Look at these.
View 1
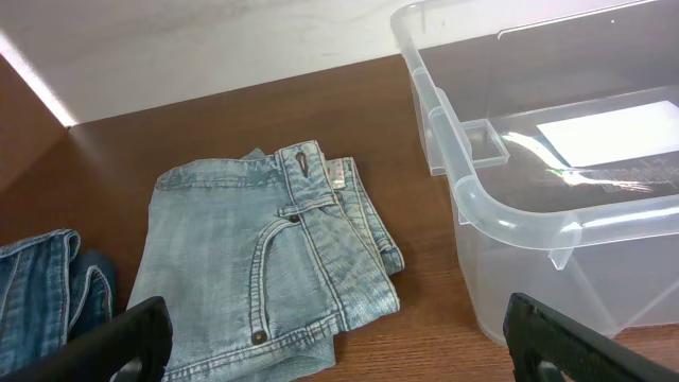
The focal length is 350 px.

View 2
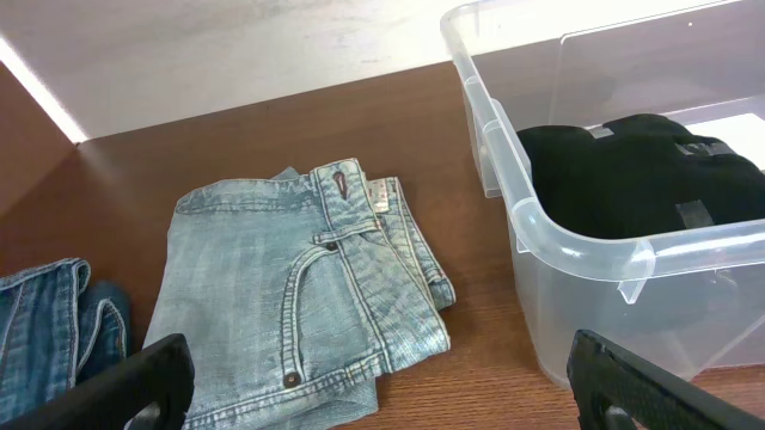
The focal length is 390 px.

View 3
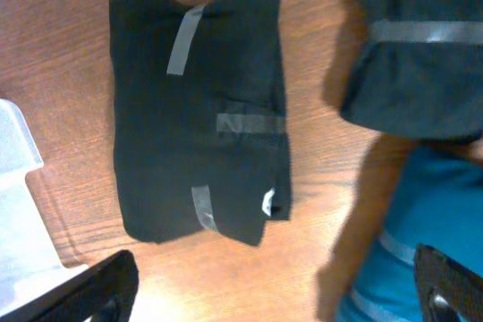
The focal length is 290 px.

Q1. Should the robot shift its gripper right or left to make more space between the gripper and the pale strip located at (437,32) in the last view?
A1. Left.

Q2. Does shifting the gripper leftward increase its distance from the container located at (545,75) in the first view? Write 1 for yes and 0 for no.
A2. 1

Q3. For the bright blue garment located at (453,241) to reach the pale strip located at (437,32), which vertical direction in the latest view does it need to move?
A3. Up.

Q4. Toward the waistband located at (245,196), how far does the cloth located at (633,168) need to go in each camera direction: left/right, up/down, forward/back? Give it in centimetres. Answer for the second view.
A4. Left by 27.0 cm, down by 1.1 cm, forward by 10.6 cm.

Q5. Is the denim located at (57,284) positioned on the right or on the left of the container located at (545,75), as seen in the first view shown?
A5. Left.

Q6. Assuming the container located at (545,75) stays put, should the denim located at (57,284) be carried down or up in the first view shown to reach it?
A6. Up.

